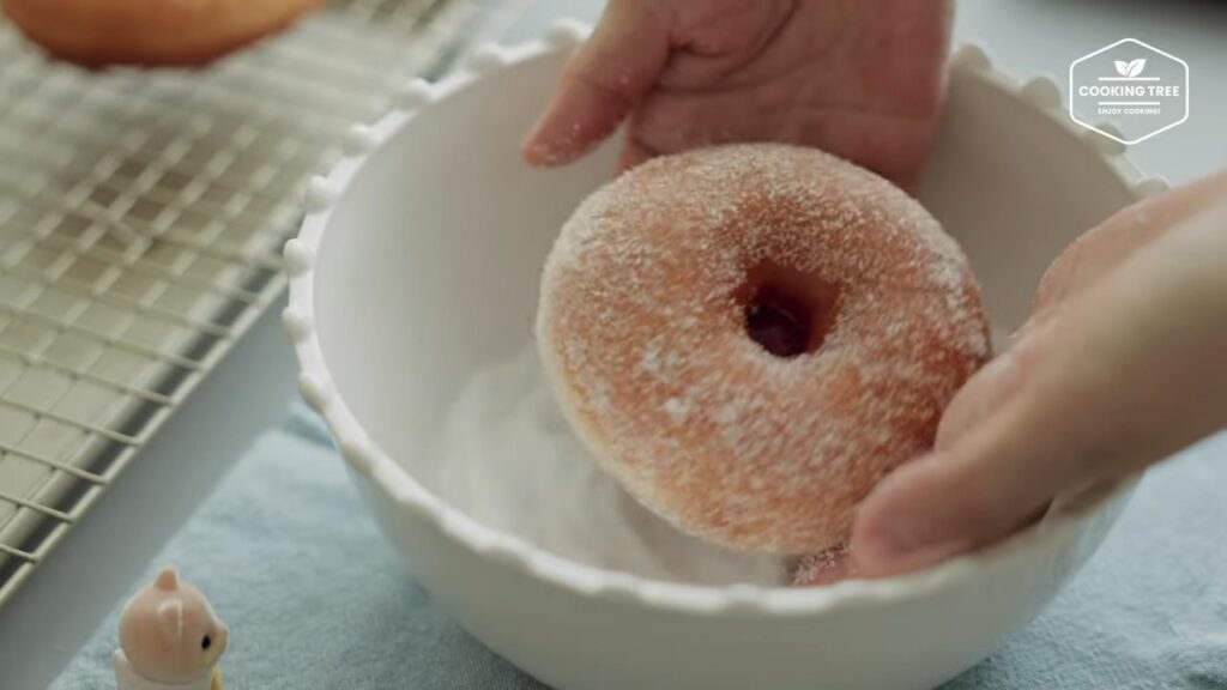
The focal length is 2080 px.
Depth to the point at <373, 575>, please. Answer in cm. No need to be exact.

About 46 cm from the camera.

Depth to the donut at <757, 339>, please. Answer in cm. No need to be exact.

About 45 cm from the camera.

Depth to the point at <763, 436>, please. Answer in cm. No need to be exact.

About 41 cm from the camera.

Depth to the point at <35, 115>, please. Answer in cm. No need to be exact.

About 60 cm from the camera.

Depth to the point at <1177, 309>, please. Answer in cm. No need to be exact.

About 34 cm from the camera.

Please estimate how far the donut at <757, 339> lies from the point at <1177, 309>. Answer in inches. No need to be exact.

I'd say 5 in.

